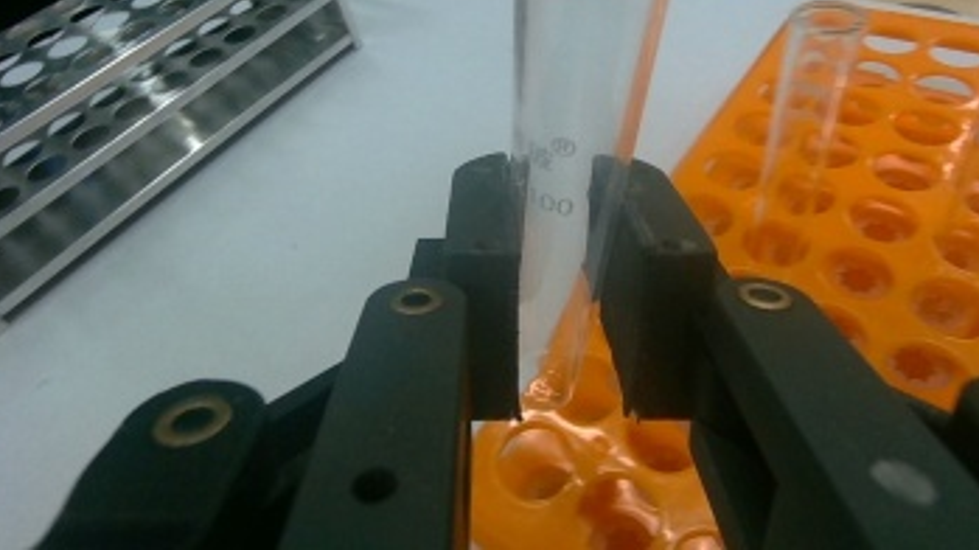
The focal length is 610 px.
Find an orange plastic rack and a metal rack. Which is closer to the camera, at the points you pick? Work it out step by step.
Orange plastic rack: at (955, 310), depth ≈ 15.6 cm
Metal rack: at (71, 116), depth ≈ 28.8 cm
Depths: 15.6 < 28.8
Answer: orange plastic rack
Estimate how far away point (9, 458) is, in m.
0.227
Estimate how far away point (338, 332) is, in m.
0.242
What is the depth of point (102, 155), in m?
0.281
